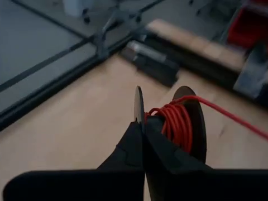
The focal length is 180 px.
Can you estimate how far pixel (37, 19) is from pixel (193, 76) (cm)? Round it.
217 cm

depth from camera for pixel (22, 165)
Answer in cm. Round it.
26 cm

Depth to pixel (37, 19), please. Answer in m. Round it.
2.00 m

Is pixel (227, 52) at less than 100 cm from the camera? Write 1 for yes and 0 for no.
1

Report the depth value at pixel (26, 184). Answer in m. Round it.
0.03 m

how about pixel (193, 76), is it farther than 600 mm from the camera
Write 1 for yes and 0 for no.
0

